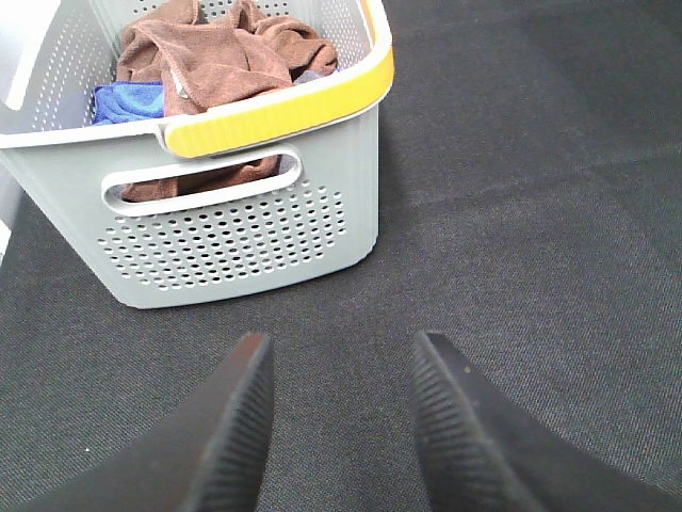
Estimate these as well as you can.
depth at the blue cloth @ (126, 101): 49.1 centimetres
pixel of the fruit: not in this picture
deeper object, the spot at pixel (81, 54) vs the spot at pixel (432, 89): the spot at pixel (432, 89)
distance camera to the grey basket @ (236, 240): 37.1 centimetres
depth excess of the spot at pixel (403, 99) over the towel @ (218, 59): 9.0 centimetres
